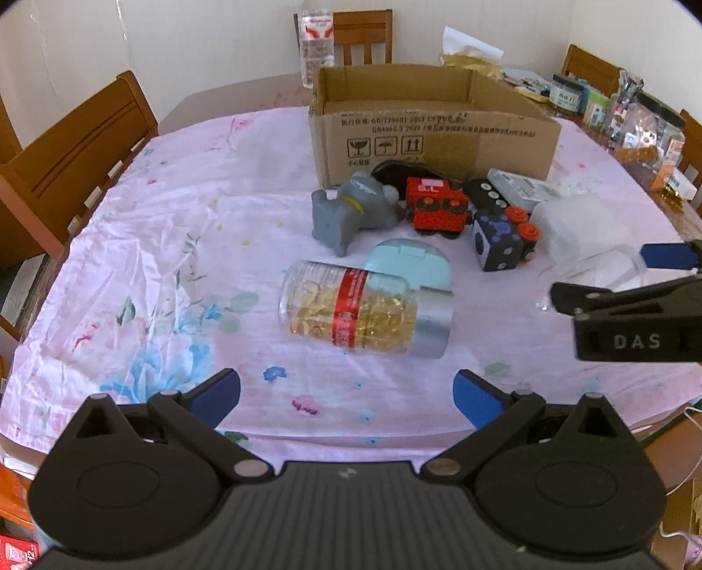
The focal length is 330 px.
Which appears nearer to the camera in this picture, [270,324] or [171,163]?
[270,324]

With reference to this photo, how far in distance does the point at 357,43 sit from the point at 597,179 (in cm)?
111.7

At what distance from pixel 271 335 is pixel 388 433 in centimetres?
9.4

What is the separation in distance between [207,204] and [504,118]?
29.4 cm

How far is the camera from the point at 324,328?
17.1cm

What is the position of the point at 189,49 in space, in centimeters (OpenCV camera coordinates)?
(-65.1, -101.1, 94.5)

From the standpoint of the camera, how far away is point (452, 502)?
48 millimetres

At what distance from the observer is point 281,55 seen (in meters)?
1.05

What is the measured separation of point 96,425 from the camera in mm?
68

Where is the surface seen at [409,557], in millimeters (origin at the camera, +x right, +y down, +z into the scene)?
(9, 39, 37)

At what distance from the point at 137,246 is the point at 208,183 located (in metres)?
0.10

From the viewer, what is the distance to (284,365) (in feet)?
0.62

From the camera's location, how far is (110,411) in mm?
70

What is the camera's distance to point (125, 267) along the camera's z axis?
0.806 ft

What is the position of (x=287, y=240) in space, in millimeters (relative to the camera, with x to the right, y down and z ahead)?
(-49, -44, 258)

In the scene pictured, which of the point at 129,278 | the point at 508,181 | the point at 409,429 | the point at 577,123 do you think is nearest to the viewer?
the point at 409,429

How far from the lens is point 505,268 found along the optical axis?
9.00 inches

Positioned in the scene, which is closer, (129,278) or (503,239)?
(503,239)

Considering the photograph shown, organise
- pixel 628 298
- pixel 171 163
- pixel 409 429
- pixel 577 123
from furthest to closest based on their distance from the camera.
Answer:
pixel 577 123, pixel 171 163, pixel 409 429, pixel 628 298

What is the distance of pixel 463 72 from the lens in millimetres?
402

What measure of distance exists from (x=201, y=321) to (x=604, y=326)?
22.9cm

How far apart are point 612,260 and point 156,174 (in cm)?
50.1

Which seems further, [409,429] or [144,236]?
[144,236]
